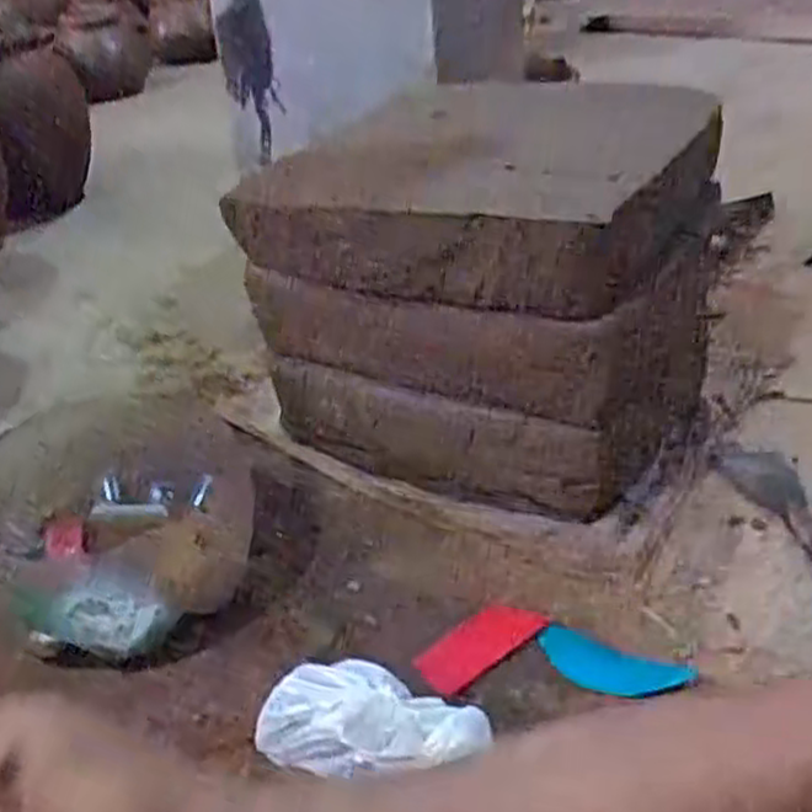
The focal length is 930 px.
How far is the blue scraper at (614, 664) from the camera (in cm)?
70.9
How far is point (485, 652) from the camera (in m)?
0.741
